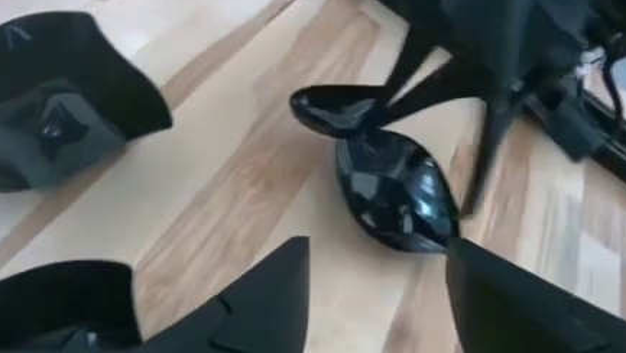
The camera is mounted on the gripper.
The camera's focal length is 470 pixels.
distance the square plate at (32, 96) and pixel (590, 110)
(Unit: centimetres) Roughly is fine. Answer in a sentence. The direct distance between the square plate at (32, 96) and pixel (590, 110) works out to 49 cm.
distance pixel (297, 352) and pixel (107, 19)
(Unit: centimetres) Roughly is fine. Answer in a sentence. The direct distance between pixel (297, 352) and pixel (107, 19) works out to 29 cm.
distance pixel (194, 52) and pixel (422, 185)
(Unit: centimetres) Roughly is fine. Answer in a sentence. The direct distance between pixel (194, 52) and pixel (422, 185) works out to 18 cm.
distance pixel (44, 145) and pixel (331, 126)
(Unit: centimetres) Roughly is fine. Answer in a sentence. The direct distance between pixel (44, 145) and pixel (331, 126) works out to 16 cm.
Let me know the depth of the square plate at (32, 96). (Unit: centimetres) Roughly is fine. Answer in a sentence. The square plate at (32, 96) is at a depth of 25 cm.
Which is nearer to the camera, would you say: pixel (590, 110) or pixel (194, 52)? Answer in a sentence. When pixel (590, 110) and pixel (194, 52) are compared by distance to the camera, the closer is pixel (194, 52).
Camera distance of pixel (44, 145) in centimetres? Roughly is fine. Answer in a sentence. From the viewpoint of this photo, pixel (44, 145) is 24 cm away.
